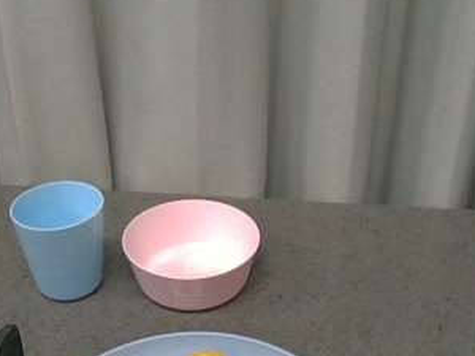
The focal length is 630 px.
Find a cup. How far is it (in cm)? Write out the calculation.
Position in the image: (48, 215)
Opposite edges: (57, 182), (57, 299)
Span in the image = 299 - 182 = 117 px
Real span ≈ 10.5 cm
Depth = focal length * real span / span in the image = 630 * 10.5 / 117 = 56.5 cm
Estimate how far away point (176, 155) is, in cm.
68.7
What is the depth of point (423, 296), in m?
0.554
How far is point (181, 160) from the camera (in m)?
0.688
